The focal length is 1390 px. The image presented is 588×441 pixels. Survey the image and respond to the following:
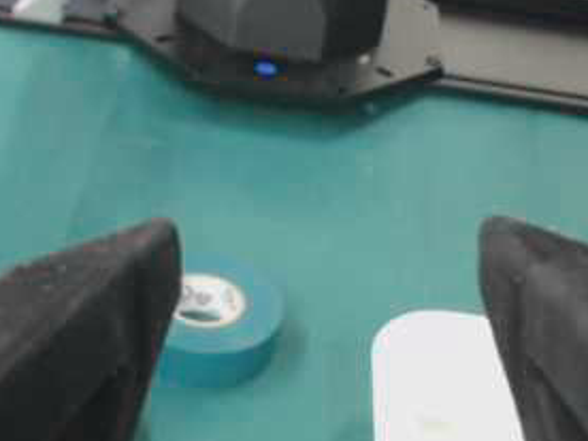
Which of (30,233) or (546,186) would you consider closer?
(30,233)

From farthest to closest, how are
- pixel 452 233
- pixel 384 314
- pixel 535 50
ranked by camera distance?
pixel 535 50 → pixel 452 233 → pixel 384 314

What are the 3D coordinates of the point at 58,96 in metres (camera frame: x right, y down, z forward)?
(-0.129, -0.068, 0.762)

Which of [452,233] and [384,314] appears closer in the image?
[384,314]

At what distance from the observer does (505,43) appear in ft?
2.992

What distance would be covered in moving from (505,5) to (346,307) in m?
0.400

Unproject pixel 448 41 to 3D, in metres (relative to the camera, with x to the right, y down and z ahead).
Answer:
(0.101, -0.117, 0.901)

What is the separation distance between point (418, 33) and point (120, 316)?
764mm

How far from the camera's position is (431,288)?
12.6cm

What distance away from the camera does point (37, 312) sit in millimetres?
98

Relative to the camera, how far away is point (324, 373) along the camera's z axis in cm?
59.2

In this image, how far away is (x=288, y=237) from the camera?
67.9 cm

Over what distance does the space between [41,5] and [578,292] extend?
769 mm

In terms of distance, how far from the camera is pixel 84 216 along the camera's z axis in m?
0.667

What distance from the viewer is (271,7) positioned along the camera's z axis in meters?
0.783

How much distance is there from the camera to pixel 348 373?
0.594 meters

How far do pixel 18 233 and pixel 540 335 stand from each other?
1.830ft

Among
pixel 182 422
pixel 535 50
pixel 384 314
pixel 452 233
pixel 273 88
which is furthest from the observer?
pixel 535 50

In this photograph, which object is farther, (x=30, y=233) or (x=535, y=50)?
(x=535, y=50)

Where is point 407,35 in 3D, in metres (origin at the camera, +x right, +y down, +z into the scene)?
(0.071, -0.116, 0.861)

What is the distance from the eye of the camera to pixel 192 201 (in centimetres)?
69.2

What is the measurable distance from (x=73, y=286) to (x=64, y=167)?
0.605 metres

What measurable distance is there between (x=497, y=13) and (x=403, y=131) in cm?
20.3
